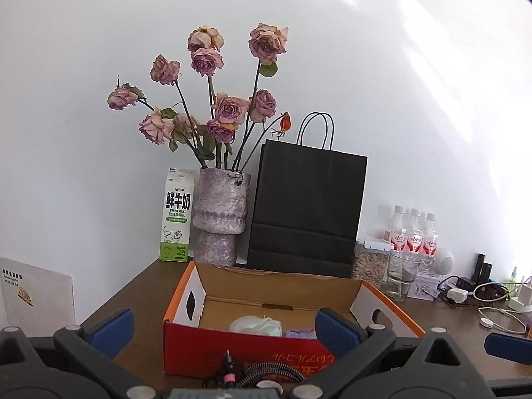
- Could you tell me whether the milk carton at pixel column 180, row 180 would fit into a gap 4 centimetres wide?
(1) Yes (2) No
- 2
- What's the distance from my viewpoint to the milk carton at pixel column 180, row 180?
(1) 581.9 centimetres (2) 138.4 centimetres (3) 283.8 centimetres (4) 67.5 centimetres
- 4
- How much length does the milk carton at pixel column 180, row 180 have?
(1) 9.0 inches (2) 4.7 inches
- 1
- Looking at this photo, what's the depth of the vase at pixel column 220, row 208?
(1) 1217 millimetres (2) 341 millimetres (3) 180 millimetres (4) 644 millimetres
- 4
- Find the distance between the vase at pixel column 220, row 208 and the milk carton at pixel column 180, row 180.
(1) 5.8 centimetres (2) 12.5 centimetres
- 2
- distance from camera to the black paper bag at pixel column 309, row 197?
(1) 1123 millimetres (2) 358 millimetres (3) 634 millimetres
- 3
